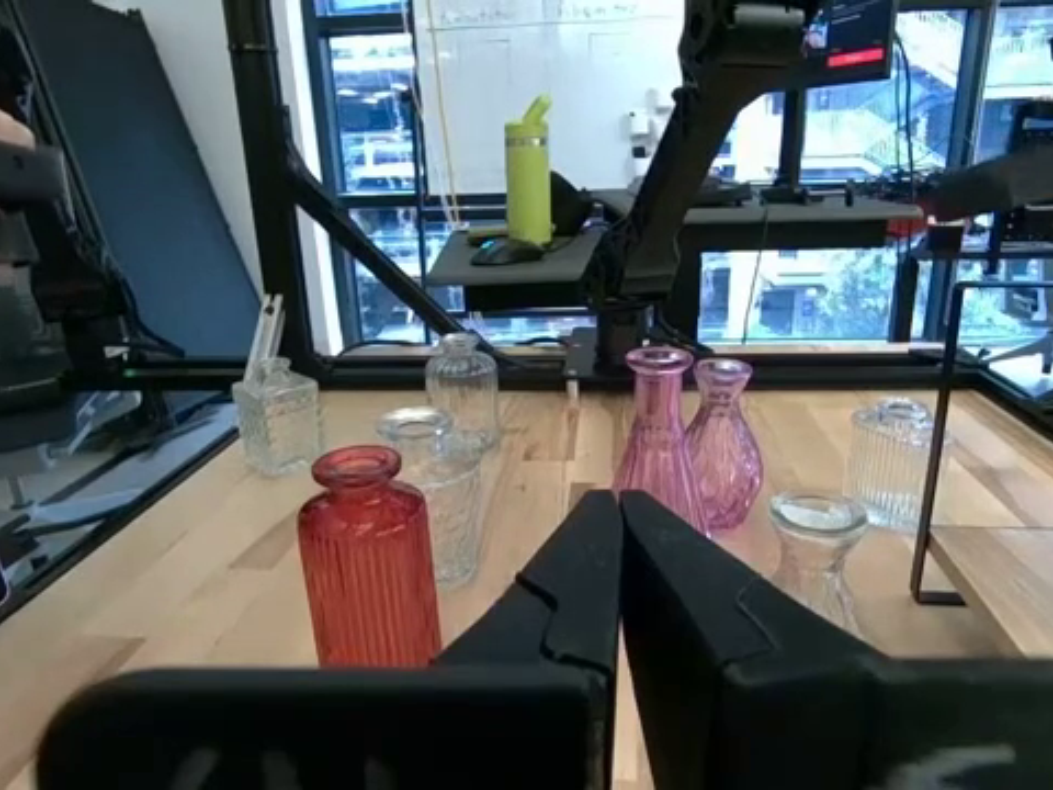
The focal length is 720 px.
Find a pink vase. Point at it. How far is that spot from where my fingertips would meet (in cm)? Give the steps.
Where the fingertips would meet: pixel (625, 518), depth ≈ 10.9 cm
Pink vase: pixel (727, 461), depth ≈ 46.9 cm
Ahead = object depth − fingertip depth = 46.9 − 10.9 = 36.0 cm
Right of the fingertips ≈ 10.2 cm
Down from the fingertips ≈ 2.4 cm
Straight-line distance = √(ahead² + right² + down²) = √(36.0² + 10.2² + 2.4²) = 37.5 cm
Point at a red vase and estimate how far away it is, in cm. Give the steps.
Location: (360, 525)
Edges: (304, 566), (428, 551)
Size in pixels = √((428 − 304)² + (566 − 551)²) = 125 px
Physical size ≈ 4.8 cm
Depth = focal length × physical size / size in pixels = 720 × 4.8 / 125 = 27.6 cm
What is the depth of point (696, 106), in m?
0.540
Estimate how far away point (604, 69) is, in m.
2.986
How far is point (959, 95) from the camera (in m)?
2.936
